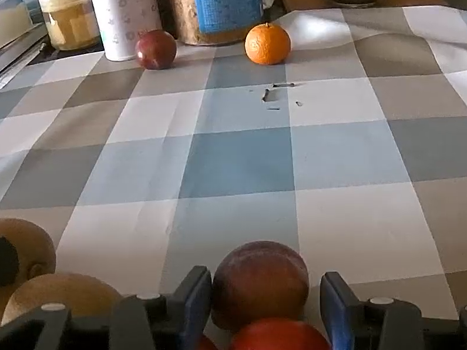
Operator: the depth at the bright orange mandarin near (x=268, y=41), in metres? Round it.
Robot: Approximately 0.35 metres
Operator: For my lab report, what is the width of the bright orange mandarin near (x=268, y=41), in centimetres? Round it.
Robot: Approximately 4 centimetres
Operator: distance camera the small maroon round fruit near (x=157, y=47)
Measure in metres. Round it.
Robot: Approximately 0.36 metres
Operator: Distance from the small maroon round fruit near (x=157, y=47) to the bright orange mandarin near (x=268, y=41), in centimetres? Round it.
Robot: Approximately 10 centimetres
